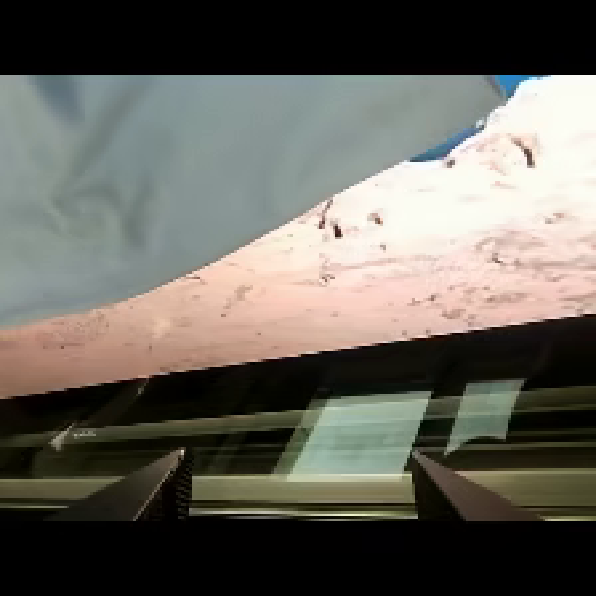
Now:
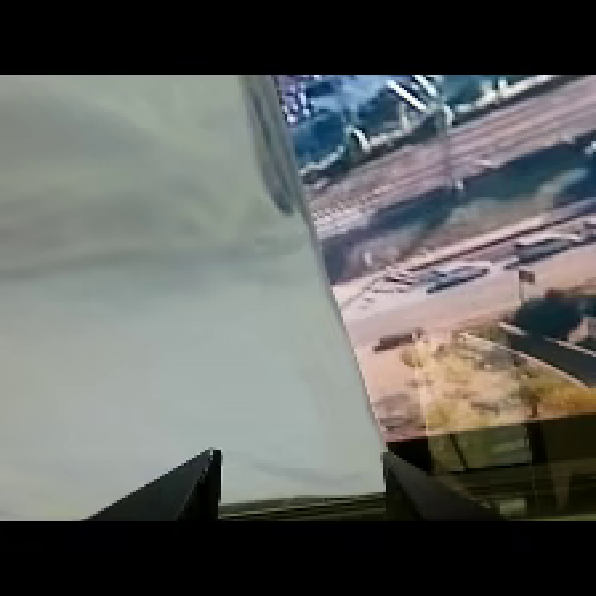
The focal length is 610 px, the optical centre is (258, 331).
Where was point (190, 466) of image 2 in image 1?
on the gripper
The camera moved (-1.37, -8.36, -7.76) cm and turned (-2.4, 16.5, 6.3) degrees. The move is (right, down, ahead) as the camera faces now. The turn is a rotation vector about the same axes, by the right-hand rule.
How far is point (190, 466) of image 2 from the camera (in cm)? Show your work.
Match in image 1: it moves with the camera, so can't triangulate
Estimated depth ≈ 17.7 cm
